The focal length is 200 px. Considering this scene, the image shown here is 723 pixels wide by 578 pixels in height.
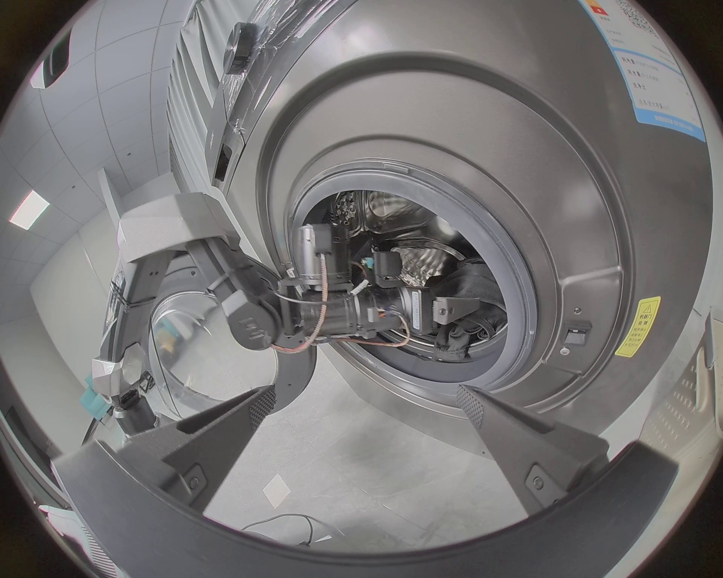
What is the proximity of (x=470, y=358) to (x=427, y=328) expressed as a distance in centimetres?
12.1

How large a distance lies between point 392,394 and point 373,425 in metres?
0.256

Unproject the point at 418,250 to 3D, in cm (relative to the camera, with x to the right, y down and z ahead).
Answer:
(15.0, -10.1, 50.2)

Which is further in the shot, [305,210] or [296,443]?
[296,443]

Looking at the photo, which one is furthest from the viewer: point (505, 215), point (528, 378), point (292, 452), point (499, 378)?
point (292, 452)

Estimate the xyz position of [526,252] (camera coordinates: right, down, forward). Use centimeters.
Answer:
(10.4, -2.3, 10.0)

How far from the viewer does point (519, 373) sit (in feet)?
0.497

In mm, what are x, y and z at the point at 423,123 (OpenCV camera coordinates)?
(37, -99, 93)

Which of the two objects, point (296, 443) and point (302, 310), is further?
point (296, 443)

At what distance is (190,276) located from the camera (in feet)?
0.925

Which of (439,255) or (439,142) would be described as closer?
(439,142)

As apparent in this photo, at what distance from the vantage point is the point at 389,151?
0.391 feet

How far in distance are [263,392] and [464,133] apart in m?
0.172

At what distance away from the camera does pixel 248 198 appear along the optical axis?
275 millimetres

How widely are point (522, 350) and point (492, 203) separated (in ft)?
0.409

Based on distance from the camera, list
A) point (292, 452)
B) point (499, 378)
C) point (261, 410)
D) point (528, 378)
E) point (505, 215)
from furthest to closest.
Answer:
point (292, 452), point (499, 378), point (528, 378), point (505, 215), point (261, 410)

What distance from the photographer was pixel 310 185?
182 millimetres

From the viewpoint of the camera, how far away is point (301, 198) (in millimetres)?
201

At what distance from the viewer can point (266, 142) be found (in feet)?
0.554

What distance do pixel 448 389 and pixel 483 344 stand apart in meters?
0.084

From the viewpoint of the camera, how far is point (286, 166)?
18.6 centimetres

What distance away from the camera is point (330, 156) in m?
0.150

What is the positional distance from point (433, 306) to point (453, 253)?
274 millimetres
